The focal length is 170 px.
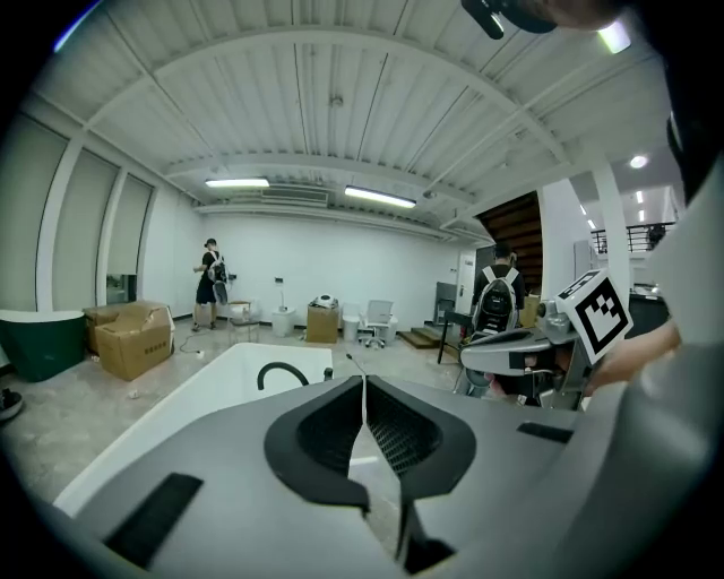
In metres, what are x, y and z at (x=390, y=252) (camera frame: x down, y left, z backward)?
(-0.887, -0.679, -3.921)

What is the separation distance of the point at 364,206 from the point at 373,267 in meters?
1.394

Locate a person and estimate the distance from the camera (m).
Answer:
(209, 283), 2.536 m

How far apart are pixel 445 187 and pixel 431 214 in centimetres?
113.8

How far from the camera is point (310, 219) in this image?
356.1 cm

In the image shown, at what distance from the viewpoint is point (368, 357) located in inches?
103.00

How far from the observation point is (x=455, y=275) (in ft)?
14.061

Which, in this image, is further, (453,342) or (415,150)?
(453,342)

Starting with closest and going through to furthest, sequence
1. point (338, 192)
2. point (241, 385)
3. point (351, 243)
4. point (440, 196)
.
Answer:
point (241, 385) → point (440, 196) → point (338, 192) → point (351, 243)

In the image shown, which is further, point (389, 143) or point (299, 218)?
point (299, 218)

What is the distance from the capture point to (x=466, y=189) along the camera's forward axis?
2.439 meters

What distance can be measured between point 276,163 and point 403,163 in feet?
5.962

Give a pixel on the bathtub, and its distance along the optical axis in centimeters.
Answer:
[215,383], 73.0 centimeters

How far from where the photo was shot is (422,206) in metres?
3.245

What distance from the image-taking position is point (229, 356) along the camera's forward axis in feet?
3.107

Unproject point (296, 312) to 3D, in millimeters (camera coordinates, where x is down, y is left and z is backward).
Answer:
(491, 1433, -3641)

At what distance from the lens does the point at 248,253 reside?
132.15 inches

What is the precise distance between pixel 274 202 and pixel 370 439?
12.999 feet

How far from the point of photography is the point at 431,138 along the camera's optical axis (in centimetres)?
155.1
